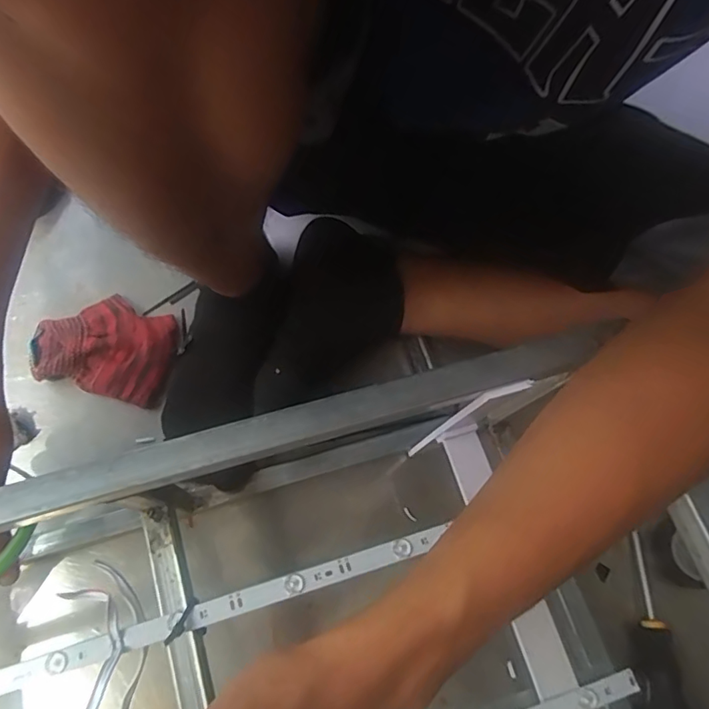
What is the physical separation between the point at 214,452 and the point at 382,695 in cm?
13.7

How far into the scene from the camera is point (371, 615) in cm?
22.7

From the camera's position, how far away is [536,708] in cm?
32.2

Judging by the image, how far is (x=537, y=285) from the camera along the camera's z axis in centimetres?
46.8

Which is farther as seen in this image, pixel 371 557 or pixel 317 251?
pixel 317 251

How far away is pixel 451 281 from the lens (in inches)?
19.36

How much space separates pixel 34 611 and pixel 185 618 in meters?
0.184

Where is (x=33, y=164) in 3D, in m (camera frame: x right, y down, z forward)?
(-0.190, -0.112, 0.291)

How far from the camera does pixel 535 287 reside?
1.536 feet

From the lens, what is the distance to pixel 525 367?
311mm

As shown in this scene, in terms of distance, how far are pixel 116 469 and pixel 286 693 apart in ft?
0.442

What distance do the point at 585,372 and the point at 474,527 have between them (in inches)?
3.81

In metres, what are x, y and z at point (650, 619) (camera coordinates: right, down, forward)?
(0.244, 0.222, 0.443)

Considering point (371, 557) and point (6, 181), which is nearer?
point (6, 181)

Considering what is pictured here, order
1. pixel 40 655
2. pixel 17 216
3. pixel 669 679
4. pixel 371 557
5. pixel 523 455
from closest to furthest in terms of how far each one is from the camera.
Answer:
1. pixel 523 455
2. pixel 17 216
3. pixel 371 557
4. pixel 40 655
5. pixel 669 679

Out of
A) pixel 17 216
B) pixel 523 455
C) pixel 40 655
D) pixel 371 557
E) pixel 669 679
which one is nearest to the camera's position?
pixel 523 455

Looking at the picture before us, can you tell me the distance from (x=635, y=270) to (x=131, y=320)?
434mm

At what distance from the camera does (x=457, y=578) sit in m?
0.230

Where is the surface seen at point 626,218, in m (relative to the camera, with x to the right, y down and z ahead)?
(0.214, -0.106, 0.441)

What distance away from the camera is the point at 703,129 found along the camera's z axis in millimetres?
701

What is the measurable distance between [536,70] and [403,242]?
21.3cm

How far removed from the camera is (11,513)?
237 mm

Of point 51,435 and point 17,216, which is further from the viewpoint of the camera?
point 51,435
